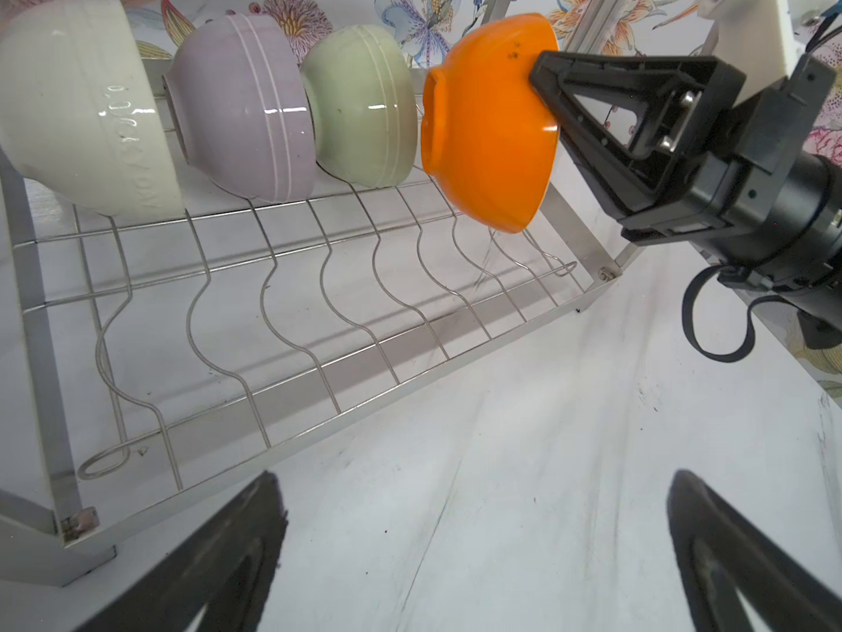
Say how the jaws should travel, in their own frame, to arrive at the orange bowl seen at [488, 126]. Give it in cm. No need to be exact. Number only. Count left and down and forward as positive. -1, -6, 14
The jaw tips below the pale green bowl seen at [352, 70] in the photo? yes
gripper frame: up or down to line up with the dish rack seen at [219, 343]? down
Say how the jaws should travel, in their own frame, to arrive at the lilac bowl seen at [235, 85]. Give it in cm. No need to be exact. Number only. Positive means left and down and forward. 13, -8, 18
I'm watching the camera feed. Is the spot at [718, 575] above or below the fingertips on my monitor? below
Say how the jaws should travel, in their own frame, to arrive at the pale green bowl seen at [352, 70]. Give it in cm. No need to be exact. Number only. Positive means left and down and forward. 8, -8, 23
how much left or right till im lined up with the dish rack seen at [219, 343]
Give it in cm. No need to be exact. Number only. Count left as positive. 17
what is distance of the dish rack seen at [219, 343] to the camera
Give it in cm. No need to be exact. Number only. 26
